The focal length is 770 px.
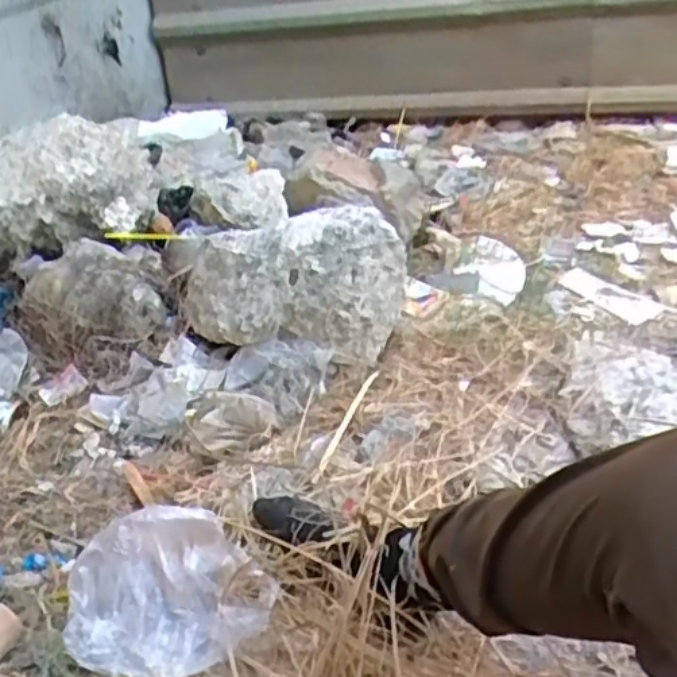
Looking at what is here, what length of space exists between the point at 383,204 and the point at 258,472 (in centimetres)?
59.5

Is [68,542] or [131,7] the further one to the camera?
[131,7]

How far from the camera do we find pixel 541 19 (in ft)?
5.370

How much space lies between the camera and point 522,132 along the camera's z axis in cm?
184.3

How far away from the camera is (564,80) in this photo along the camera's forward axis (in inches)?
69.19

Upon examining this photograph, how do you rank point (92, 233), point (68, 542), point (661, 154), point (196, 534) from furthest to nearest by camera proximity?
point (661, 154), point (92, 233), point (68, 542), point (196, 534)

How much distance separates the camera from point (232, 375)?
1.169m

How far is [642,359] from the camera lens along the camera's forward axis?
1079mm

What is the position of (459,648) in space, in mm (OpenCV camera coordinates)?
(128, 329, 812)

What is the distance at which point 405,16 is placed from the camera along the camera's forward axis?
1833 millimetres

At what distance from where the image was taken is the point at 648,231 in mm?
1504

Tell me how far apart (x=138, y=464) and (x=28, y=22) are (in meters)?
1.151

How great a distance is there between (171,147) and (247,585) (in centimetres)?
119.3

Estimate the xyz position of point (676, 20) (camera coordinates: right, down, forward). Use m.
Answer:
(0.640, -0.601, 1.546)

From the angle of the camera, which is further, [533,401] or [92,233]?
[92,233]

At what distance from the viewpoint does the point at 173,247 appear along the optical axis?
140.7cm

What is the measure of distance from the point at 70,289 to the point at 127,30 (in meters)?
0.999

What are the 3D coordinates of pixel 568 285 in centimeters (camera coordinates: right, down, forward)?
(41.0, -9.4, 141.7)

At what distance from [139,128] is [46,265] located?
61.4cm

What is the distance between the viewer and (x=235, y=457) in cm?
104.3

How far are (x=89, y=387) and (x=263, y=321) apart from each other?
292mm

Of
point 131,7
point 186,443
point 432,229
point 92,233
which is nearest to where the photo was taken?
point 186,443

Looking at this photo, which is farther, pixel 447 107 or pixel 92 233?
pixel 447 107
